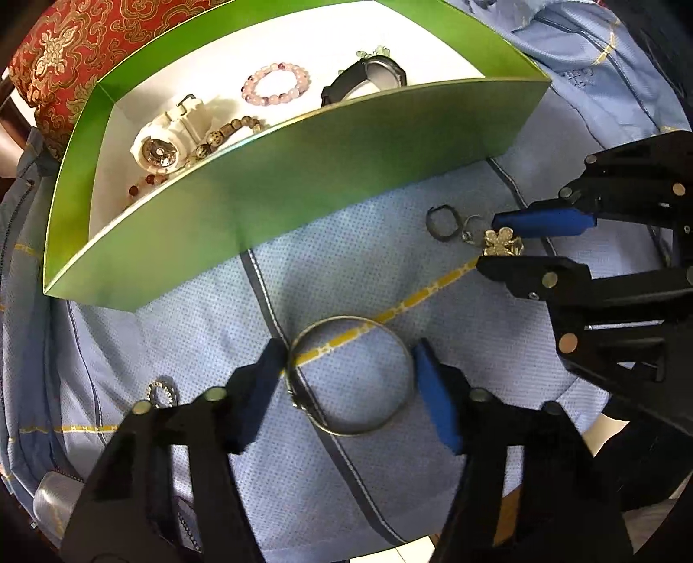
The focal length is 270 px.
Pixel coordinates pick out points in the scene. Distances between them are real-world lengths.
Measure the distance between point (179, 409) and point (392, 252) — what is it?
11.8cm

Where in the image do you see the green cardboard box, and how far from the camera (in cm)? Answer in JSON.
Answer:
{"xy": [302, 182], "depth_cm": 10.3}

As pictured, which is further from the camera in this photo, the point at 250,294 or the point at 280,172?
the point at 250,294

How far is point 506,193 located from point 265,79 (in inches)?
8.04

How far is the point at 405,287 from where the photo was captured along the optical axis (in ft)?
0.425

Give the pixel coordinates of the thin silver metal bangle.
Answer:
(351, 376)

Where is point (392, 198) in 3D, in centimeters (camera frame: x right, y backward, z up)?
(2.5, -14.2, 4.3)

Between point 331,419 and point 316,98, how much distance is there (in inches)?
8.01

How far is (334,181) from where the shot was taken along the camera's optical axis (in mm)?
112

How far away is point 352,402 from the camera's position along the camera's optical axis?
0.116 m

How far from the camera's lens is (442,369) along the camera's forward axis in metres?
0.093

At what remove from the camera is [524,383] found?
4.40 inches

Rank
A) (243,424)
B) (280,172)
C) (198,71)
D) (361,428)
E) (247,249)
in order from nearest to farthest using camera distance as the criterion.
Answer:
(243,424) → (280,172) → (361,428) → (247,249) → (198,71)

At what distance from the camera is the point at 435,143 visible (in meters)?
0.110

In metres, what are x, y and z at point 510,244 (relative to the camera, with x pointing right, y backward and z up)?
(0.086, -0.119, 0.016)

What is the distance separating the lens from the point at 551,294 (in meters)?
0.077

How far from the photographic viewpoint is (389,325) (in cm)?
12.6

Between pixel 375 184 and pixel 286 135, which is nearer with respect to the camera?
pixel 286 135

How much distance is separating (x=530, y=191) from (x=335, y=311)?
14.7 cm

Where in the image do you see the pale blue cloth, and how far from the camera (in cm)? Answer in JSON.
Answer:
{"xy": [208, 346], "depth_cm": 12.5}
